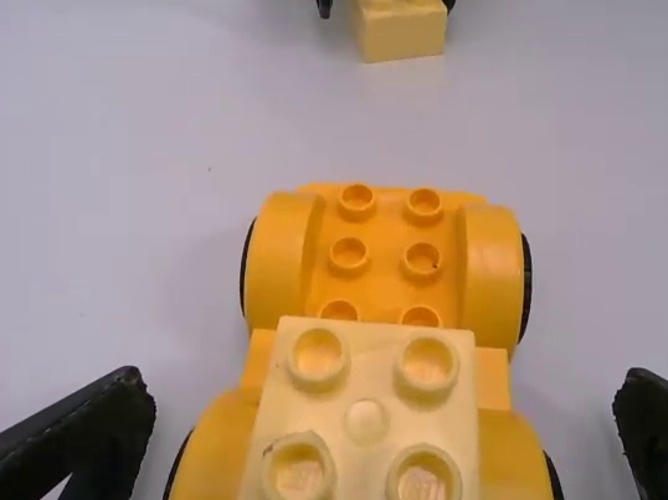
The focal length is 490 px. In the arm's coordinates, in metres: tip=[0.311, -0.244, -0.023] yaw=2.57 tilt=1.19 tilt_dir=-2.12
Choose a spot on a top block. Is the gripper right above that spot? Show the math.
Top block: at (365, 407)
Spot straight below the gripper: (380, 395)
Gap right in the image ≈ 0.000 m
Gap up in the image ≈ -0.011 m
Image right, in the arm's axes = (cos(yaw), sin(yaw)) = (cos(2.57), sin(2.57)) = (-0.841, 0.541)
Image up, in the arm's axes = (-sin(yaw), cos(yaw)) = (-0.541, -0.841)
Move = gap right * image right + gap up * image up = 0.000 * (-0.841, 0.541) + (-0.011) * (-0.541, -0.841) = (0.006, 0.009) m
Target = tip + move = (0.311, -0.244) + (0.006, 0.009) = (0.317, -0.235) m
Length of the move = sqrt(0.006^2 + 0.009^2) = 0.011 m
Lined up (within 0.02 m)? 0.011 < 0.02, so yes
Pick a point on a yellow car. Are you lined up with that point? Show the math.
Yellow car: at (386, 253)
Spot straight below the gripper: (380, 395)
Gap right in the image ≈ 0.002 m
Gap up in the image ≈ 0.030 m
Image right, in the arm's axes = (cos(yaw), sin(yaw)) = (cos(2.57), sin(2.57)) = (-0.841, 0.541)
Image up, in the arm's axes = (-sin(yaw), cos(yaw)) = (-0.541, -0.841)
Move = gap right * image right + gap up * image up = 0.002 * (-0.841, 0.541) + 0.030 * (-0.541, -0.841) = (-0.018, -0.024) m
Target = tip + move = (0.311, -0.244) + (-0.018, -0.024) = (0.293, -0.268) m
Length of the move = sqrt((-0.018)^2 + (-0.024)^2) = 0.030 m
Lined up (within 0.02 m)? 0.030 >= 0.02, so no
